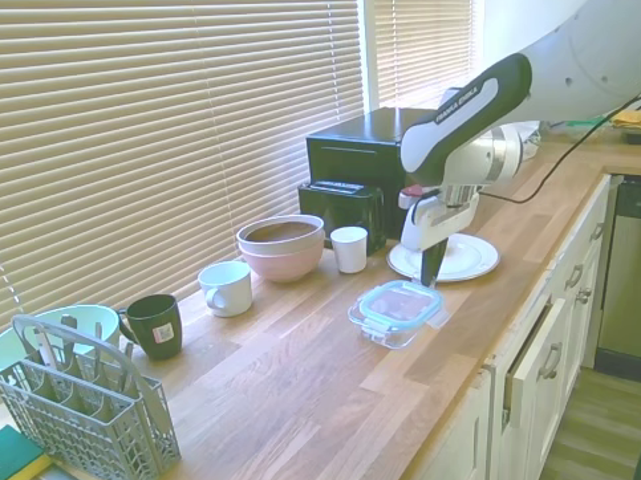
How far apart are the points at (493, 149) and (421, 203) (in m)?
0.15
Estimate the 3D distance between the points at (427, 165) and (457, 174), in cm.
4.9
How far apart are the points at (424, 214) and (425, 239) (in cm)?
4.8
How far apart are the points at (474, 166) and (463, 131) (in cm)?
9.8
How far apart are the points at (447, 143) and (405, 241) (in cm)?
22.5
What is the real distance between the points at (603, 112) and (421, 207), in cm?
32.5
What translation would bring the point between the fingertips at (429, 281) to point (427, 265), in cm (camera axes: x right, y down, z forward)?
-0.5, -2.9, -2.8
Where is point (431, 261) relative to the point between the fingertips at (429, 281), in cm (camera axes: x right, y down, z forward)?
0.1, -3.6, -3.9
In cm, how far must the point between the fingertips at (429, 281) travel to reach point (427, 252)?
6.9
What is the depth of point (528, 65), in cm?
55.5
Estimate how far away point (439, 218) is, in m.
0.87
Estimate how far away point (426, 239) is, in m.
0.85
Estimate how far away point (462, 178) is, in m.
0.73
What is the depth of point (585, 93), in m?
0.53
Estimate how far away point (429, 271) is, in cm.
94.7
